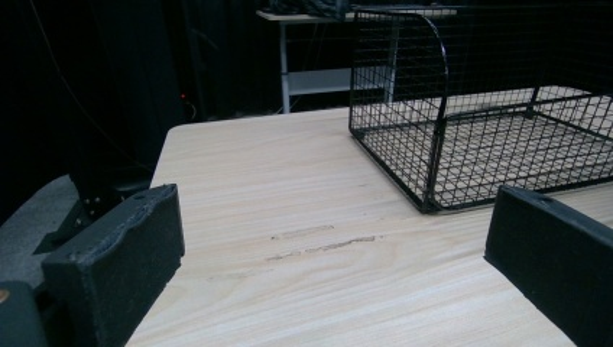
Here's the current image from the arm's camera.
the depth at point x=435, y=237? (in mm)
267 mm
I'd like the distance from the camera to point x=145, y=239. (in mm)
68 mm
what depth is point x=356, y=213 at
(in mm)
300 mm
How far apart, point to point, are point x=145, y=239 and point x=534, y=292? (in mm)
91 mm
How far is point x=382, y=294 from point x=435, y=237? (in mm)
80 mm
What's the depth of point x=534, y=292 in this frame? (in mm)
75 mm
